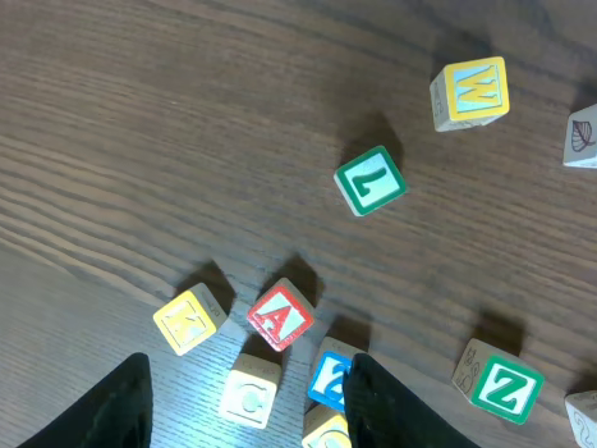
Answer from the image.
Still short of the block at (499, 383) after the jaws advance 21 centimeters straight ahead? no
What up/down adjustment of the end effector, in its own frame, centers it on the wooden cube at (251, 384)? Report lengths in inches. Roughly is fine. 5 inches down
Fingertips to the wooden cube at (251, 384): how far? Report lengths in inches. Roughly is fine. 6 inches
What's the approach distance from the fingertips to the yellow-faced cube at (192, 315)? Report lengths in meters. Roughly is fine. 0.13 meters
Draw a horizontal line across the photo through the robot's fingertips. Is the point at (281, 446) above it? no
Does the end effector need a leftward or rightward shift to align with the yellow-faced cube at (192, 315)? left
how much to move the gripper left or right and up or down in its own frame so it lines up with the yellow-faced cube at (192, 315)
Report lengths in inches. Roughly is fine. 1 inch left, 3 inches down
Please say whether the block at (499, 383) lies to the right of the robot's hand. yes
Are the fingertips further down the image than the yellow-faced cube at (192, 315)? yes
